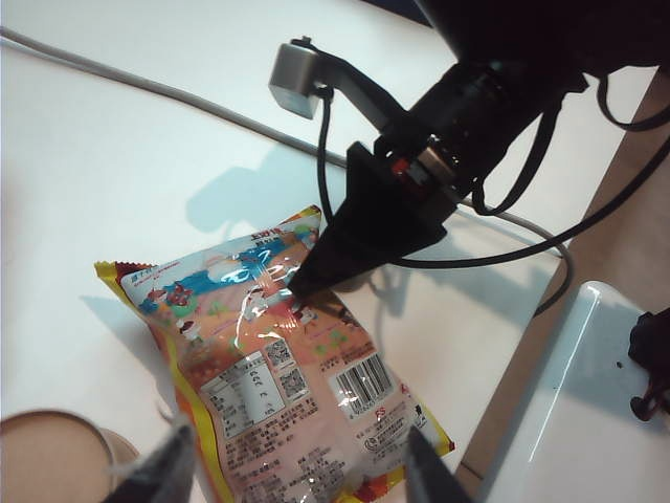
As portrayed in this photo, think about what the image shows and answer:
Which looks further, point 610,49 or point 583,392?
point 583,392

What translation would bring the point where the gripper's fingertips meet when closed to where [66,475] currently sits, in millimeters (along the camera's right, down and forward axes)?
(-87, 39, 71)

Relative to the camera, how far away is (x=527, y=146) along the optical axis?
0.53 metres

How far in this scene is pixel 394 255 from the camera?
0.799 ft

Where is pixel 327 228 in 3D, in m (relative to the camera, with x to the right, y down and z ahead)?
(-0.009, -0.013, 0.249)

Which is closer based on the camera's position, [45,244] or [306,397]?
[306,397]

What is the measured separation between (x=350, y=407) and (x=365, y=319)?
11.2 cm

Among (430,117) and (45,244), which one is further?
(45,244)

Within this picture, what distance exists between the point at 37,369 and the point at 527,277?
0.37 meters

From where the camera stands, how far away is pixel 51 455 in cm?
16.7

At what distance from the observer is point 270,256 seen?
269mm

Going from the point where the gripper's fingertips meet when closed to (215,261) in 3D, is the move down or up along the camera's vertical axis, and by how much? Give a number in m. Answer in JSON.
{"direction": "up", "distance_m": 0.033}

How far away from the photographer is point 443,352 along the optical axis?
13.95 inches

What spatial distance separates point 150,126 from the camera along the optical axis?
0.37m

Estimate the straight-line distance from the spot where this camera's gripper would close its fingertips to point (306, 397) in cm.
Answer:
14.7

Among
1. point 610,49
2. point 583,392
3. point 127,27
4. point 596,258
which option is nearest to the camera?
point 610,49

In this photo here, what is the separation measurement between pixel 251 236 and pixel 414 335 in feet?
0.48

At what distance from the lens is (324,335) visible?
25.5cm

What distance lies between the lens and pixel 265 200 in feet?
1.22

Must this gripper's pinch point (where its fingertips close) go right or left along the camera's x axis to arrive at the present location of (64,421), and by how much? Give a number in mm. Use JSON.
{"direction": "left", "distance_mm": 92}

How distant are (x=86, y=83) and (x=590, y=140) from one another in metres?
0.54

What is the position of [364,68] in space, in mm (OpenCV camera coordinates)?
(22, -195, 505)

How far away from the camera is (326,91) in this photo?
0.26m

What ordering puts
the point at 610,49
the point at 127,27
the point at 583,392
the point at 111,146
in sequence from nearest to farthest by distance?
1. the point at 610,49
2. the point at 111,146
3. the point at 583,392
4. the point at 127,27

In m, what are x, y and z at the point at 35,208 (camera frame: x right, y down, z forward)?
(-0.200, -0.029, 0.310)

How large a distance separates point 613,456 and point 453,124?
0.967 ft

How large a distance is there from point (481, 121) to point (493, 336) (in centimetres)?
19.4
